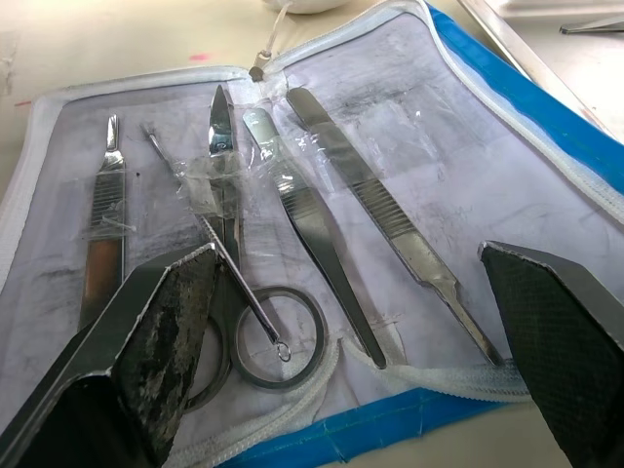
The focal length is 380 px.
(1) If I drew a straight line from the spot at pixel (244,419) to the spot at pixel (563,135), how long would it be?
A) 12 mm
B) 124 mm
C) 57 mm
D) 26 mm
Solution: B) 124 mm
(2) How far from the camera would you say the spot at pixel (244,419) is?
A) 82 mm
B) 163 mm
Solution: A) 82 mm
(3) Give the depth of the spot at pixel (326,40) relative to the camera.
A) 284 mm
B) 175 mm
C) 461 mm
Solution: B) 175 mm
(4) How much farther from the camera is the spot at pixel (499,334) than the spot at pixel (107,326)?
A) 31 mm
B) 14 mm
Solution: A) 31 mm
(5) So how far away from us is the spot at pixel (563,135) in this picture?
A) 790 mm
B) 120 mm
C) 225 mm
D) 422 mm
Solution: B) 120 mm
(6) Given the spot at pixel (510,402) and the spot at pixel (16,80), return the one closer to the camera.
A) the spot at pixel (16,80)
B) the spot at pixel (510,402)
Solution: B) the spot at pixel (510,402)
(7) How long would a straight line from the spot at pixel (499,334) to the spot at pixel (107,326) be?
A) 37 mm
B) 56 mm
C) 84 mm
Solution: C) 84 mm
